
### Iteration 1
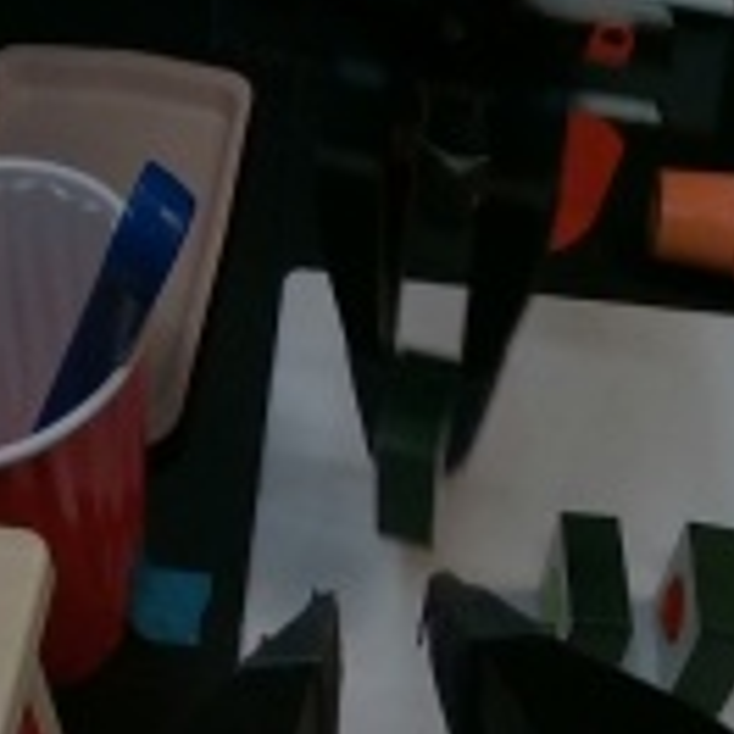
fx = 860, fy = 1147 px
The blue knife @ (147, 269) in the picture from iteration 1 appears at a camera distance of 19.4 centimeters.
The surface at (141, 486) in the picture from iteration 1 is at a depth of 28.4 centimeters.

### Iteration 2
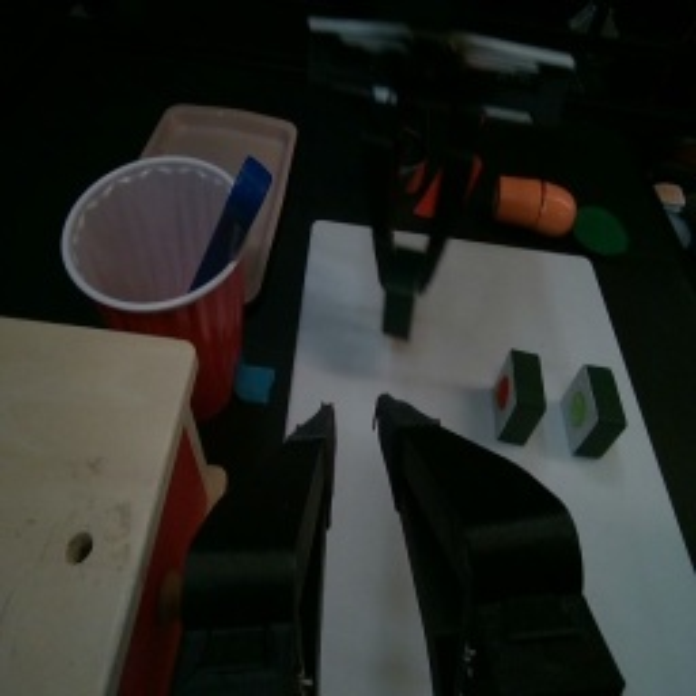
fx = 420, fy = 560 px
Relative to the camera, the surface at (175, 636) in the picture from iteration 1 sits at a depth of 31.3 centimeters.

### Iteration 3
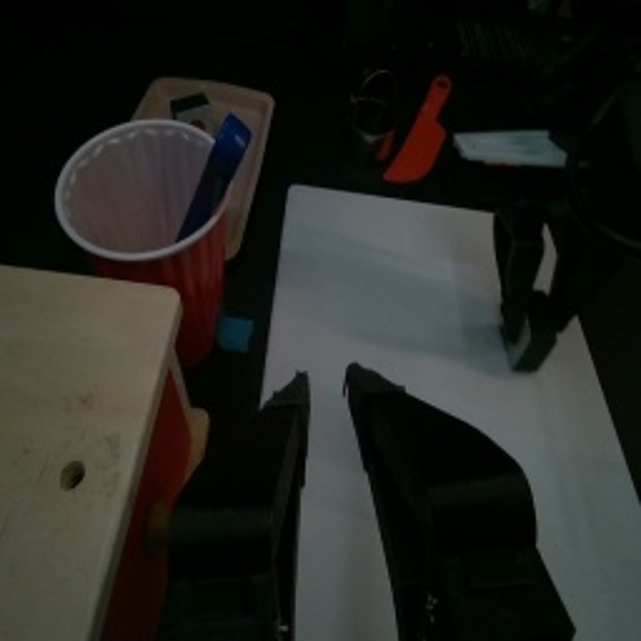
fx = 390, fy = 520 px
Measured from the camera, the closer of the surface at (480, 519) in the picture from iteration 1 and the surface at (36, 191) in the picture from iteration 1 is the surface at (36, 191) in the picture from iteration 1.
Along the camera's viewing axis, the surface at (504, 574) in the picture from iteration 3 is 6.8 centimeters out.
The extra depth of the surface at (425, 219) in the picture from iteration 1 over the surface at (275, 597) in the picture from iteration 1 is 13.7 centimeters.
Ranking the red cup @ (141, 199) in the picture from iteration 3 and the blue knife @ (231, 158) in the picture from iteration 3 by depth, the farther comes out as the red cup.
